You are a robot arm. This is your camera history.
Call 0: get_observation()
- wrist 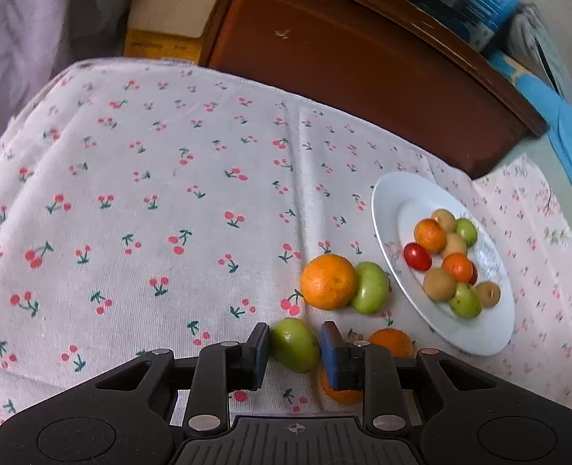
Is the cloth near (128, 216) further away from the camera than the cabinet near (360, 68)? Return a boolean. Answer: False
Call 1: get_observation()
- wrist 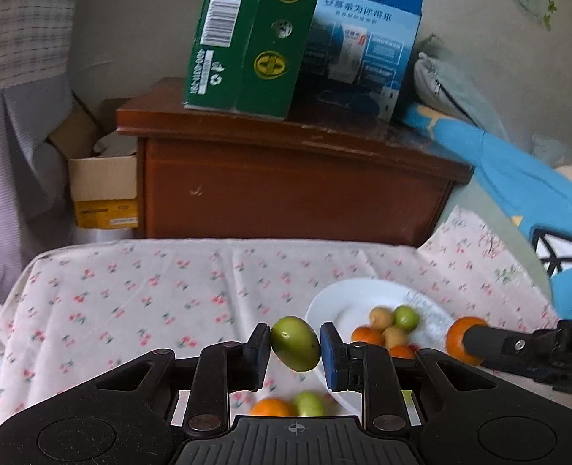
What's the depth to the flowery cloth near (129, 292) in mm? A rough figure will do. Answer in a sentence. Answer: Along the camera's viewing axis, the flowery cloth near (129, 292) is 302 millimetres out.
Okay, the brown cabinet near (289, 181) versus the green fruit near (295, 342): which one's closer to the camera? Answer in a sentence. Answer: Checking the brown cabinet near (289, 181) against the green fruit near (295, 342), the one with less depth is the green fruit.
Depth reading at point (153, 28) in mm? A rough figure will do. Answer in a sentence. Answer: The distance between the lens and point (153, 28) is 561 millimetres.
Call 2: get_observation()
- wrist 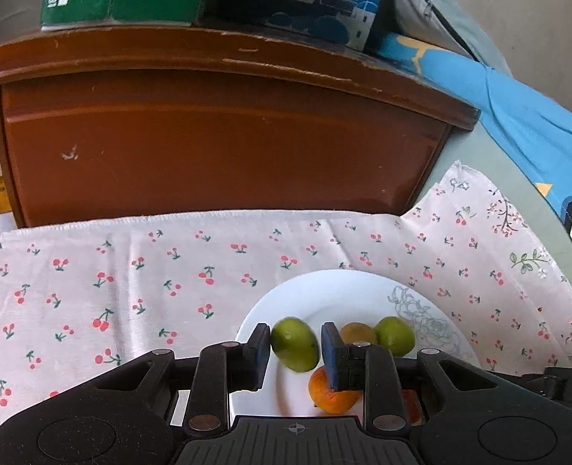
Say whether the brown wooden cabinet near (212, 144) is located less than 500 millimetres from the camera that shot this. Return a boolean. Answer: True
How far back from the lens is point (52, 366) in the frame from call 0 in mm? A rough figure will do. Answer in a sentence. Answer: Point (52, 366) in the frame from call 0 has a depth from the camera of 109 millimetres.
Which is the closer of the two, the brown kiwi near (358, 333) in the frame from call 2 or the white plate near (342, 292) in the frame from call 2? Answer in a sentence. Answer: Between the brown kiwi near (358, 333) in the frame from call 2 and the white plate near (342, 292) in the frame from call 2, the one closer to the camera is the brown kiwi.
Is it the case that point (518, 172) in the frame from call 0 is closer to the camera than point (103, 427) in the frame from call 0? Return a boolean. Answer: False
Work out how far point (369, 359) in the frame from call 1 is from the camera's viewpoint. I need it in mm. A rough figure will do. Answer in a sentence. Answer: Along the camera's viewing axis, point (369, 359) in the frame from call 1 is 89 millimetres out.
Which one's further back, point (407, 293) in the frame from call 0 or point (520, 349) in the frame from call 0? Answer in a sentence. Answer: Of point (407, 293) in the frame from call 0 and point (520, 349) in the frame from call 0, the more distant from the viewpoint is point (520, 349) in the frame from call 0.
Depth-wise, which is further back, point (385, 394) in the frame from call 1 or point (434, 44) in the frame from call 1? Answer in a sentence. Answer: Given point (385, 394) in the frame from call 1 and point (434, 44) in the frame from call 1, the farther one from the lens is point (434, 44) in the frame from call 1.
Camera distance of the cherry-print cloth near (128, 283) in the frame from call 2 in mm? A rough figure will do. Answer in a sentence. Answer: The cherry-print cloth near (128, 283) in the frame from call 2 sits 212 millimetres from the camera.
